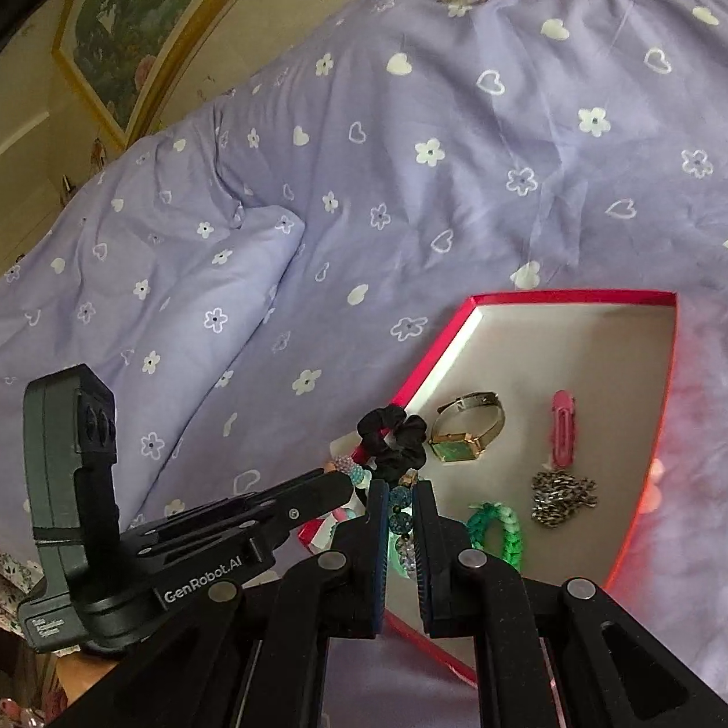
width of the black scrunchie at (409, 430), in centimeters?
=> 4.9
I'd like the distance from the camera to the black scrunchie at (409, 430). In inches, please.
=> 11.1
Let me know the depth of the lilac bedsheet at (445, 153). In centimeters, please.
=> 41.7
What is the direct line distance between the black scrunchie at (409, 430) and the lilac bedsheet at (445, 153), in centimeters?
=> 40.1
